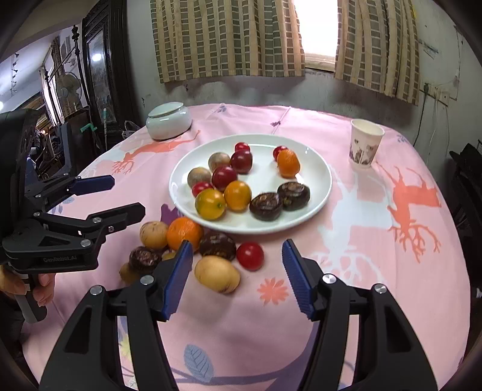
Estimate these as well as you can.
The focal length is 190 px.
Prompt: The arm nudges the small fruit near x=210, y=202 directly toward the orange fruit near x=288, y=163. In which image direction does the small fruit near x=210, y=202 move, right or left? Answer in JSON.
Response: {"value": "right"}

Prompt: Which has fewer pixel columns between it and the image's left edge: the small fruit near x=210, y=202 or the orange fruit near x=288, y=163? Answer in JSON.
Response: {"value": "the small fruit"}

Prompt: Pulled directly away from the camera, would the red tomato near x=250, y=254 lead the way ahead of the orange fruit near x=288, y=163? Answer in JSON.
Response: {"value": "no"}

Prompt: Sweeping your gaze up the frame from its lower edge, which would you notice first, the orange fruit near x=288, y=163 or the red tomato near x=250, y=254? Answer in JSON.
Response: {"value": "the red tomato"}

